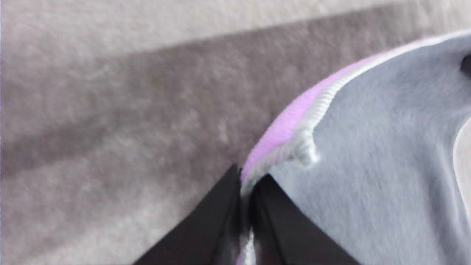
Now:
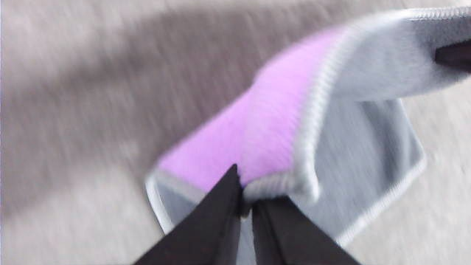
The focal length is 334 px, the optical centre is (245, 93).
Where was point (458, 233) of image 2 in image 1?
out of view
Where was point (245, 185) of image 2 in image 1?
on the gripper
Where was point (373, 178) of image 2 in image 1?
out of view
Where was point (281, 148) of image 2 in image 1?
moved
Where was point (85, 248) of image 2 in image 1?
out of view
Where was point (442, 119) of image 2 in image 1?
out of view
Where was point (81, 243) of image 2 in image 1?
out of view
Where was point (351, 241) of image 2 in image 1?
out of view
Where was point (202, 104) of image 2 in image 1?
hidden
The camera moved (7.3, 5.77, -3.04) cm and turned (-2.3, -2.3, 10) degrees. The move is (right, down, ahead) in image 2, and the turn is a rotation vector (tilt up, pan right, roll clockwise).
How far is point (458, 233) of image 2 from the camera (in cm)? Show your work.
Same point in image 1: out of view, so can't triangulate
Depth ≈ 32.2 cm
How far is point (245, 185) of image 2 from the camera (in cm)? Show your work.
Same point in image 1: it moves with the camera, so can't triangulate
Depth ≈ 10.7 cm
